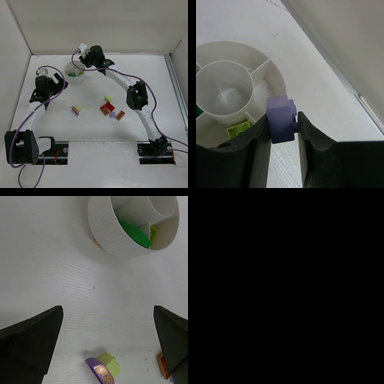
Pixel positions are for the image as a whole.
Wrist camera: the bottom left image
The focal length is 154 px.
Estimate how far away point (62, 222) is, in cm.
25.6
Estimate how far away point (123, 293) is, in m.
0.32
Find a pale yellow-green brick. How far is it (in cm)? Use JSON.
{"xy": [111, 363], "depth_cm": 26.7}
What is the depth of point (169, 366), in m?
0.11
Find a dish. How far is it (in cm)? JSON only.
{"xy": [104, 231], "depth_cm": 23.3}
